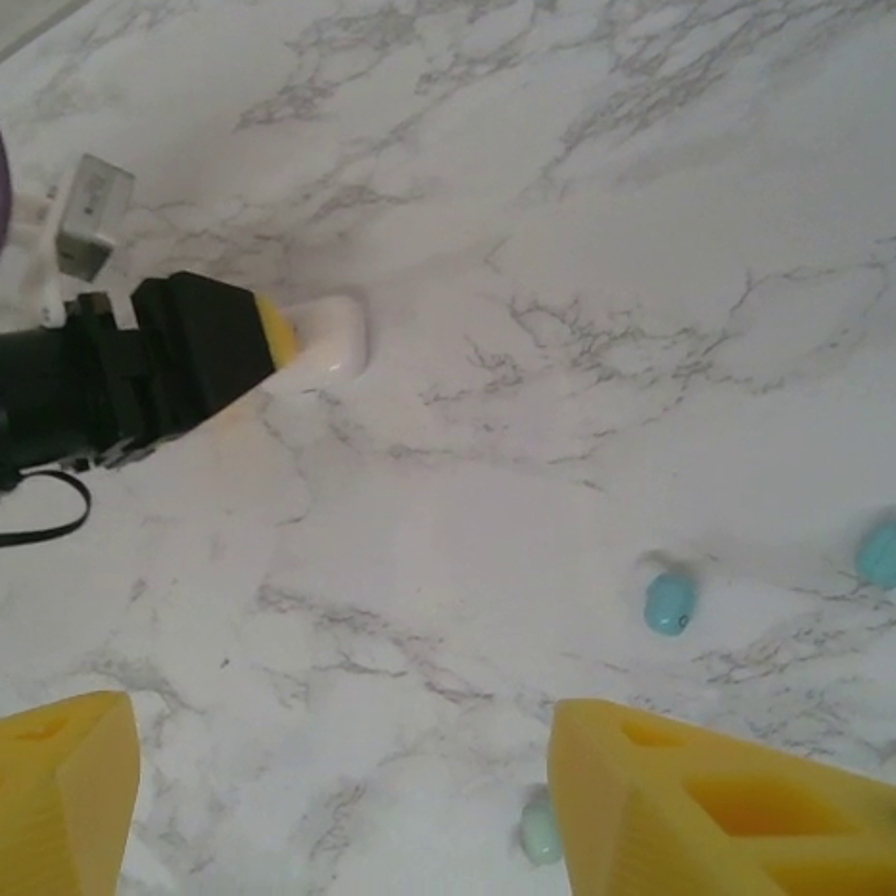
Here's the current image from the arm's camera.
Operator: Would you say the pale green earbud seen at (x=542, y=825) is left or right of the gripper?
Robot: right
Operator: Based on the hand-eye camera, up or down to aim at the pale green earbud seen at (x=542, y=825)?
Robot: down
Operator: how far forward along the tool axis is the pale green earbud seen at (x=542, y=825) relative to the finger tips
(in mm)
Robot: 124
